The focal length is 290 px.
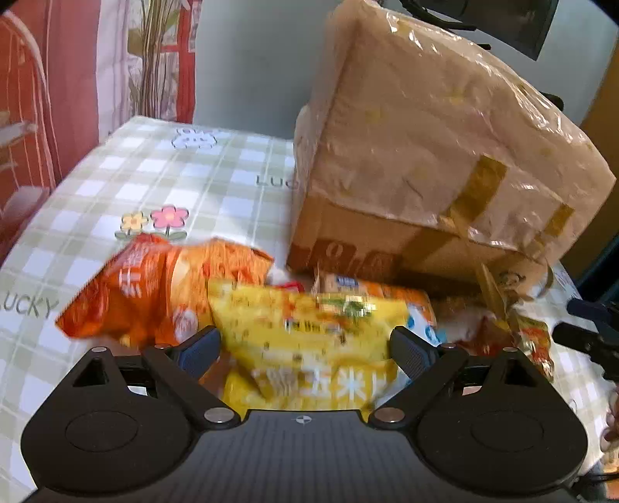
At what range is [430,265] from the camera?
0.807ft

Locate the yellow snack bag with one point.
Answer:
(310, 341)

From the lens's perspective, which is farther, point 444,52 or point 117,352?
point 117,352

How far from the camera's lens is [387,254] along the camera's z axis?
23.8 cm

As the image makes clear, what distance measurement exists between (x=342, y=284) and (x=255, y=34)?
1179mm

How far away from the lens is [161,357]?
83mm

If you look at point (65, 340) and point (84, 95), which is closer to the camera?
point (65, 340)

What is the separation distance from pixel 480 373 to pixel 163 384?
9.9cm

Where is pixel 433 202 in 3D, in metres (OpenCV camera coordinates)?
(0.094, -0.042, 0.194)

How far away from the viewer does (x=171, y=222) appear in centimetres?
27.4

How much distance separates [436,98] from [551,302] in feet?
1.364

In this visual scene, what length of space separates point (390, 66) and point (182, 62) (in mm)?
653

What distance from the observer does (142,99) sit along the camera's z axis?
46.4 centimetres

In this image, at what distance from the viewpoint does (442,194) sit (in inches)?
7.40

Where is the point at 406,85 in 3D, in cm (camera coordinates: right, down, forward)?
(5.8, -10.0, 13.6)

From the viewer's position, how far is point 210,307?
0.472 ft

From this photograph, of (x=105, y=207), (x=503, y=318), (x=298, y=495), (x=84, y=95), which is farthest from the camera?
(x=84, y=95)

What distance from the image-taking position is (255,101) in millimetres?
1171
